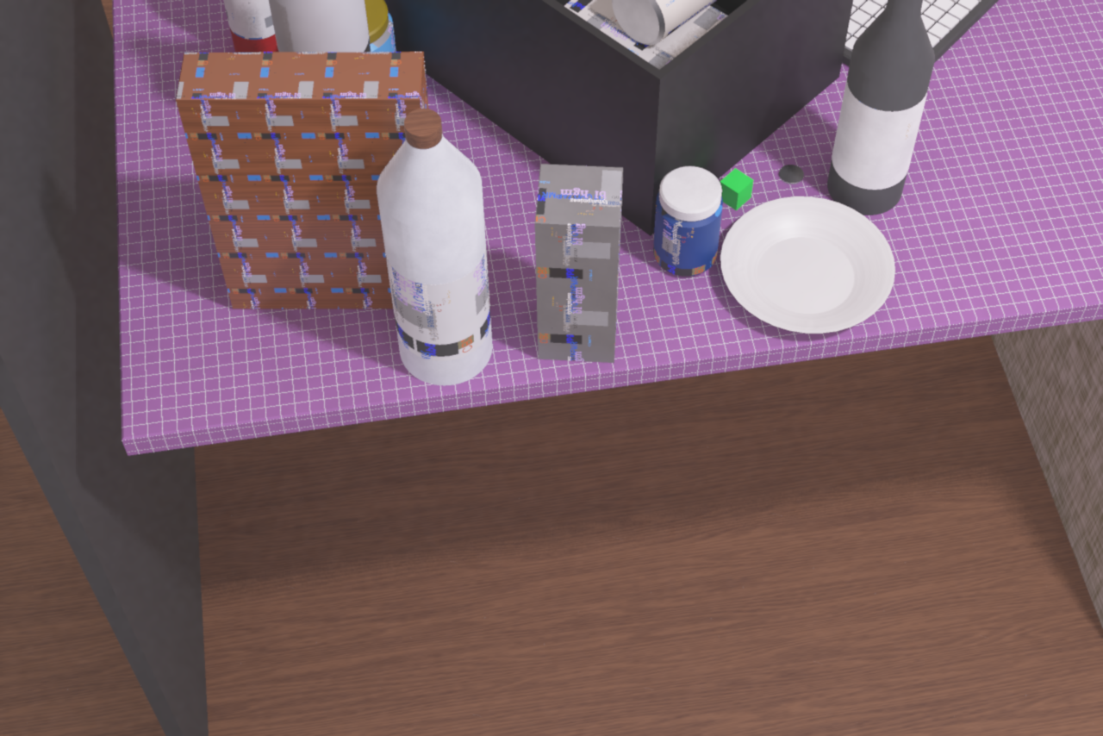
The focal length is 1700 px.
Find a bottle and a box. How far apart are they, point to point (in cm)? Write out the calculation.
Bottle: at (436, 254), depth ≈ 142.6 cm
Box: at (298, 169), depth ≈ 147.1 cm
Difference in the image plane ≈ 14.5 cm
Depth difference = 147.1 − 142.6 = 4.5 cm
Distance = √(difference in the image plane² + depth difference²) = √(14.5² + 4.5²) = 15.2 cm
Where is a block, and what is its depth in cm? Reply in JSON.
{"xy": [736, 189], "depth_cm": 168.5}
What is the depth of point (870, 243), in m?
1.658
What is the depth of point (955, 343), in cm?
264.4
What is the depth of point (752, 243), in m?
1.667
